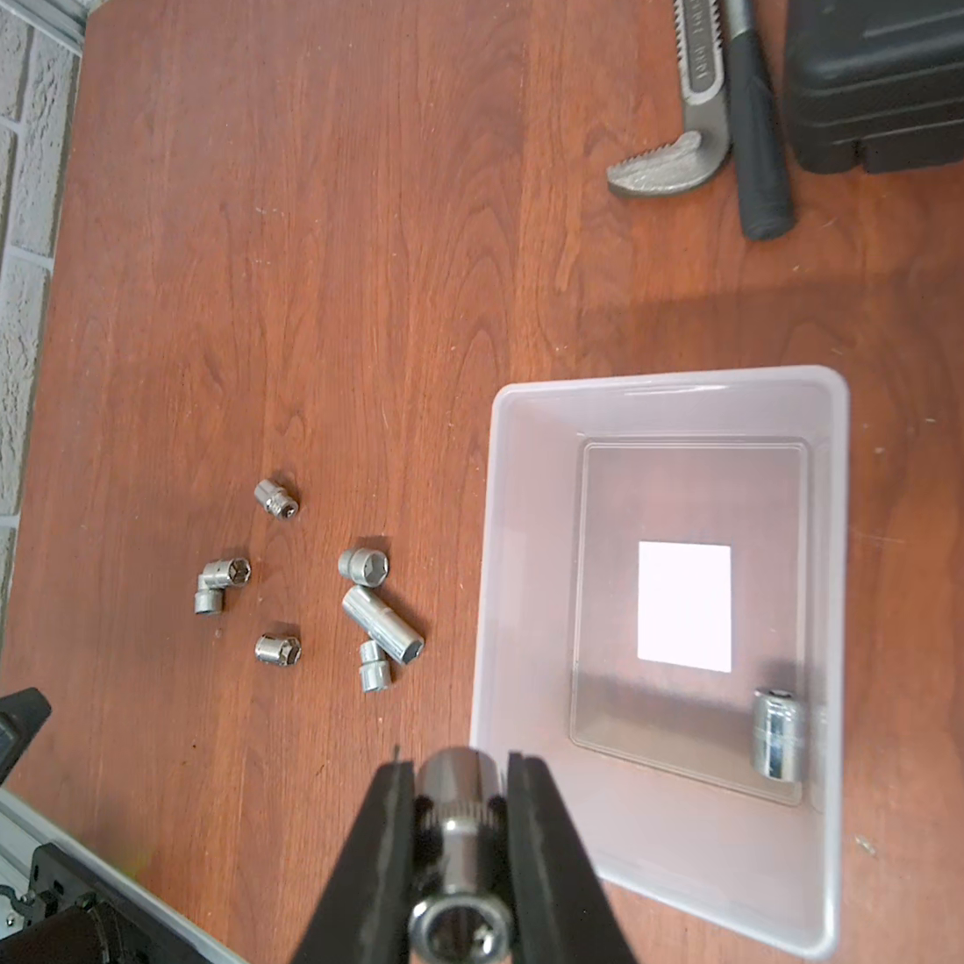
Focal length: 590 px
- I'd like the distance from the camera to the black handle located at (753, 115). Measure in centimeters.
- Somewhere near 24.0 cm.
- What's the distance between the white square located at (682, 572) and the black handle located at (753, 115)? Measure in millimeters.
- 176 mm or so.
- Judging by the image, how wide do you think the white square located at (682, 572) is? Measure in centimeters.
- 3.6 cm or so.
